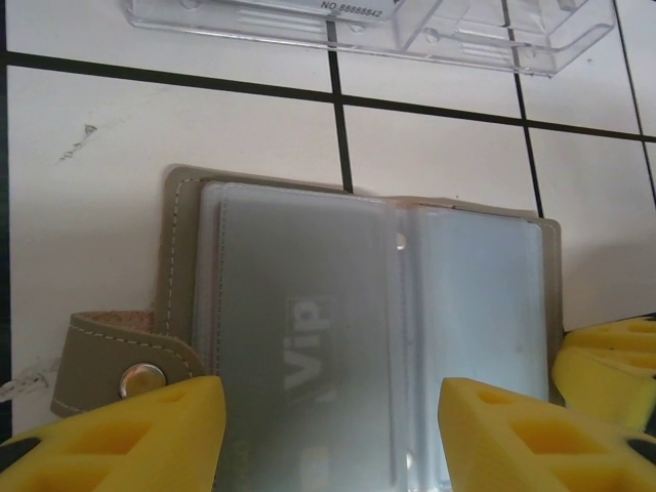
[request] If the metal snap stays put and the pale credit card located at 309,354 is nudged so they touch, which way is the pale credit card located at 309,354 nudged, left or right, as the camera sees it?
[reply] left
[request] Does the metal snap lie within pixel columns width / 2 to width?
[reply] no
